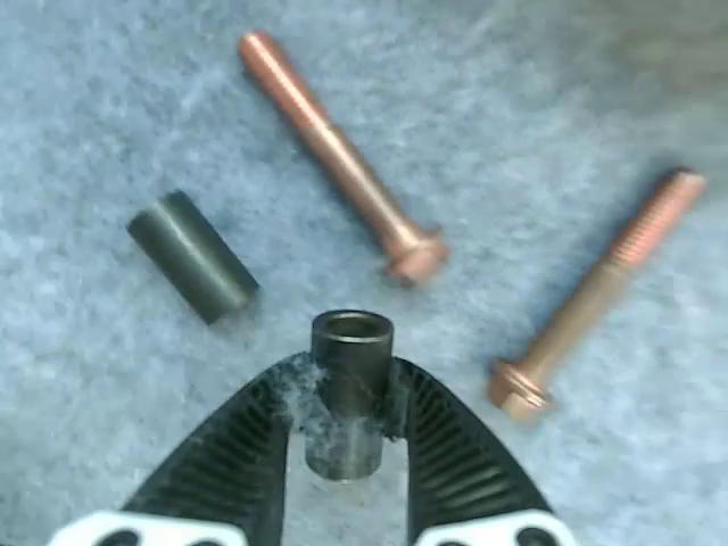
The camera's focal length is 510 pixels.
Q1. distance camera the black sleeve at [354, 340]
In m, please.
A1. Around 0.101 m.

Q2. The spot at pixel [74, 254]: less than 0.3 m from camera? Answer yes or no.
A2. yes

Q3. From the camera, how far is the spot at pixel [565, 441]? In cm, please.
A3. Roughly 14.8 cm from the viewpoint.

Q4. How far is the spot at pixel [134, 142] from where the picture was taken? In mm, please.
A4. Around 139 mm.

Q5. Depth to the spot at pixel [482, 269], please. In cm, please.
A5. That's 13.8 cm.

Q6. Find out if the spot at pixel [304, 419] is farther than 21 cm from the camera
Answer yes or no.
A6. no

